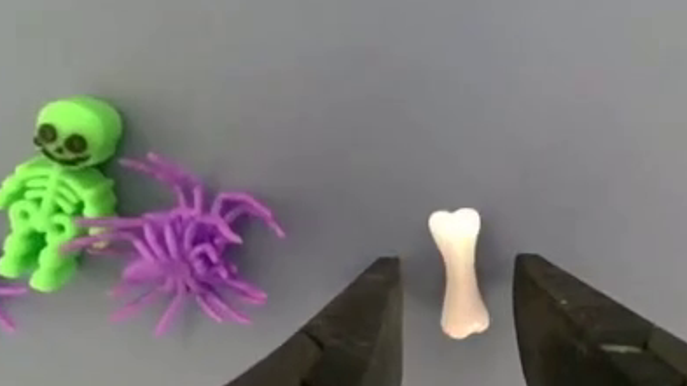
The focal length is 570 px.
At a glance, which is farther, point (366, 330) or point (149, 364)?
point (149, 364)

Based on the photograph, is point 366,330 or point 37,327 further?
point 37,327

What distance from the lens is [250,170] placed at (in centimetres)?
10.8

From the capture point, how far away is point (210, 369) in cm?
11.8

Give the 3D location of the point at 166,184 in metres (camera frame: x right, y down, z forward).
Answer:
(-0.032, -0.002, 0.109)

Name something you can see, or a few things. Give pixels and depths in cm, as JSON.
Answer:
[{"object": "green skeleton", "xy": [55, 193], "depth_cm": 10.1}, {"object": "small white bone", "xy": [458, 271], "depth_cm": 10.6}]

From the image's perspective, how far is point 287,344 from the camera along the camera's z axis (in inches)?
2.73

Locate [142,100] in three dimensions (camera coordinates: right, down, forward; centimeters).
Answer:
(-3.6, -1.7, 10.6)

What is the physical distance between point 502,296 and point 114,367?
7.8cm

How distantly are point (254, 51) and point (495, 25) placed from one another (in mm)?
43

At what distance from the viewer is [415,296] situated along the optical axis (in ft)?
0.362

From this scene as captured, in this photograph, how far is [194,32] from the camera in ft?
0.338

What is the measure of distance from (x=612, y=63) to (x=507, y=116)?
21 millimetres

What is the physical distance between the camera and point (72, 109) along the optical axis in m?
0.098

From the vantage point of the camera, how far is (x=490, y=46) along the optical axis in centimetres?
9.9

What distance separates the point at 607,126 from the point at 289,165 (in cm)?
5.9

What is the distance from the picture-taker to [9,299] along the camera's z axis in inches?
4.64
